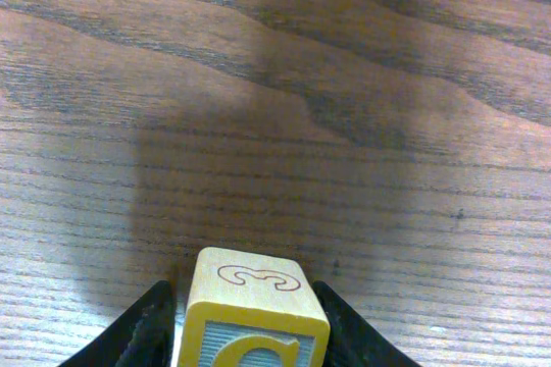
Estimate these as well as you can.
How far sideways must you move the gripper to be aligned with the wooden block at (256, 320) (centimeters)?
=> 0.5 cm to the right
